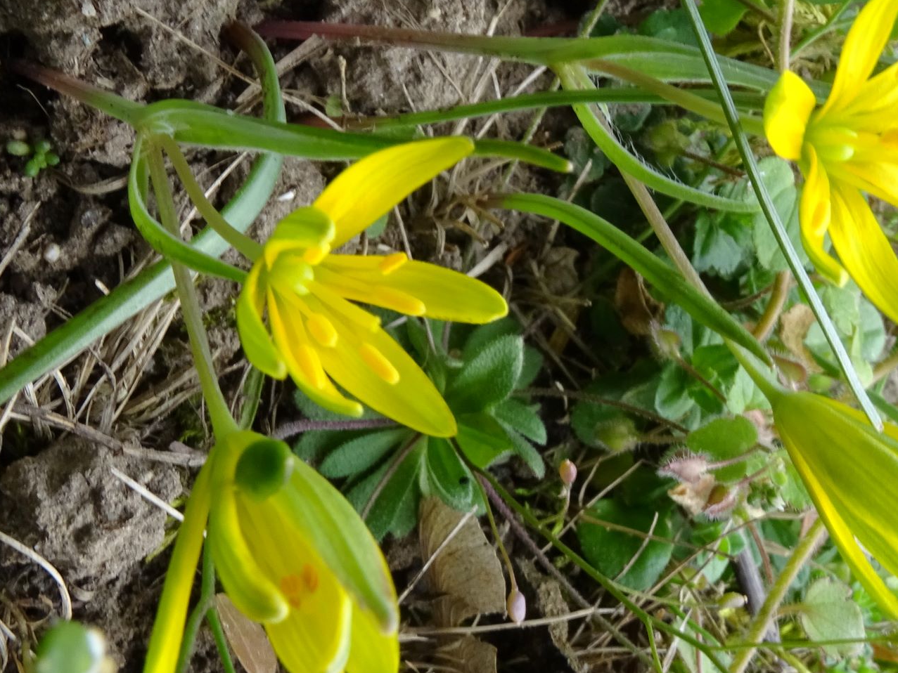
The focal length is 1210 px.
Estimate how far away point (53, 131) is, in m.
0.098
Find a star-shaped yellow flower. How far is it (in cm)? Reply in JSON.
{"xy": [891, 147], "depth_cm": 8.8}
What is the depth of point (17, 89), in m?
0.098
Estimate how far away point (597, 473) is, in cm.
12.2
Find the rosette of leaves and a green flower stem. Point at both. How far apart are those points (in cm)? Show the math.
Rosette of leaves: at (438, 461), depth ~ 11.2 cm
Green flower stem: at (742, 662), depth ~ 11.4 cm
Offset in the image plane ~ 3.4 cm
Depth offset = 11.4 - 11.2 = 0.2 cm
Straight-line distance = sqrt(offset in the image plane**2 + depth offset**2) = sqrt(3.4**2 + 0.2**2) = 3.4 cm
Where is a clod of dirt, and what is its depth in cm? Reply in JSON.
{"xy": [85, 510], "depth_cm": 9.8}
